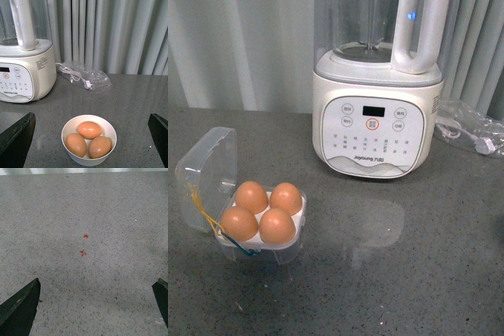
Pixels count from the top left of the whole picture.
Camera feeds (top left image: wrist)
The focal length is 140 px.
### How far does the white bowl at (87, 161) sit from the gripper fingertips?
20.7 cm

